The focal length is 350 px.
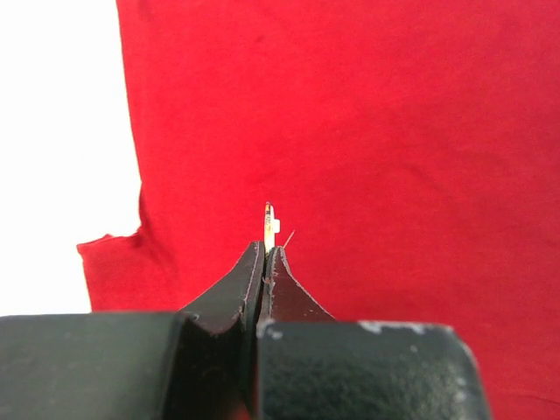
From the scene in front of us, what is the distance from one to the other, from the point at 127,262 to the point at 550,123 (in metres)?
0.36

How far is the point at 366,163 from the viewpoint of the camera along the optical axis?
285 millimetres

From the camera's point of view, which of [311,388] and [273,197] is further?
[273,197]

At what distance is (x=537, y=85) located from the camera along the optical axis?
0.910 feet

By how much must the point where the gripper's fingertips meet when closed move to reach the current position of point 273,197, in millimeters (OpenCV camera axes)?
(1, -31, 141)

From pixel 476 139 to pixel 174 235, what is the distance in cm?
26.2

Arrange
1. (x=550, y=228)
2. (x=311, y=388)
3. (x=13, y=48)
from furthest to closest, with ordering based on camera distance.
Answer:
(x=13, y=48) → (x=550, y=228) → (x=311, y=388)

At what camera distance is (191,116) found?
0.32 m

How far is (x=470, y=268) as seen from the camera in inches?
10.19

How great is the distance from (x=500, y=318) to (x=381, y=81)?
21.0cm

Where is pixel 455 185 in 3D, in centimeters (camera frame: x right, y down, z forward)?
(14.1, -2.3, 27.2)

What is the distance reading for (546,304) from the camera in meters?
0.25

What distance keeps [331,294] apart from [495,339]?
12.2 cm

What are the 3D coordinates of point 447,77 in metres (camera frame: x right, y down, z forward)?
(0.144, -0.116, 0.289)

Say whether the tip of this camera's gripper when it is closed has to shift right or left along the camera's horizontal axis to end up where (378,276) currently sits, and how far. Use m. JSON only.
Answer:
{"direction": "right", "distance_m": 0.083}

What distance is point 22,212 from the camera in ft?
1.05

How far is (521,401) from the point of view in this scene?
0.24m

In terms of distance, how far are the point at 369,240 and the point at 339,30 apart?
193mm

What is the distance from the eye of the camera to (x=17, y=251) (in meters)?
0.31

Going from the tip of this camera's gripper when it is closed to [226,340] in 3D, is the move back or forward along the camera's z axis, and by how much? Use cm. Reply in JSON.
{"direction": "back", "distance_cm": 10.2}

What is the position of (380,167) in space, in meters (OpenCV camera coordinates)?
(0.084, -0.038, 0.283)

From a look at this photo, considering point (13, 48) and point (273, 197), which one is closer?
point (273, 197)

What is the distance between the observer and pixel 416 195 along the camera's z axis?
27.5 centimetres

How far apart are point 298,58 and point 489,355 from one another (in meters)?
0.29

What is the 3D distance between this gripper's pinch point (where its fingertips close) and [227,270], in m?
0.14

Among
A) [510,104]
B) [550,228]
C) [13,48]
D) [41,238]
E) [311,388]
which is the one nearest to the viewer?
[311,388]

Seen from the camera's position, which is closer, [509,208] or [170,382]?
[170,382]
